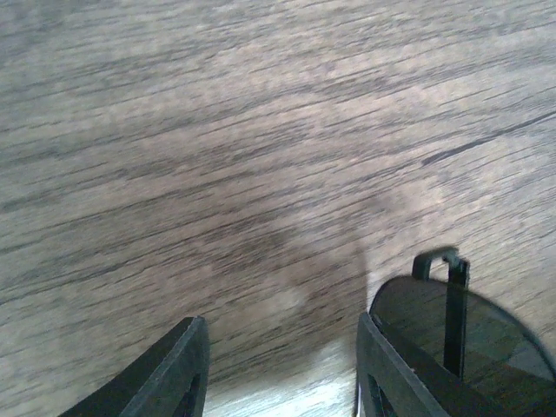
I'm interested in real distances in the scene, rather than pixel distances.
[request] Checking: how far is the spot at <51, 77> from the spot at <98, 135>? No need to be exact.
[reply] About 0.02 m
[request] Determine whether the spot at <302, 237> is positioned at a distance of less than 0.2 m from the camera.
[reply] Yes
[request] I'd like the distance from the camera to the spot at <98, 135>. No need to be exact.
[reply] About 0.09 m
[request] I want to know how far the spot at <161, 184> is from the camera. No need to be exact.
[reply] About 0.09 m
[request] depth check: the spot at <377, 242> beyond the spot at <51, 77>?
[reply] Yes
